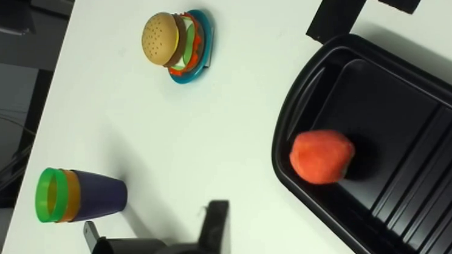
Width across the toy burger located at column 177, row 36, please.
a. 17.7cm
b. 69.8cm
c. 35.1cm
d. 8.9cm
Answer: d. 8.9cm
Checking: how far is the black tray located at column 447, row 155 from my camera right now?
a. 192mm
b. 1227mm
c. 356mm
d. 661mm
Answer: c. 356mm
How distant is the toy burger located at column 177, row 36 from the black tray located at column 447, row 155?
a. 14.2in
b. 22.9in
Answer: a. 14.2in
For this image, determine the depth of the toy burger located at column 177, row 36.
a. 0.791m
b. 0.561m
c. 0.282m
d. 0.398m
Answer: b. 0.561m
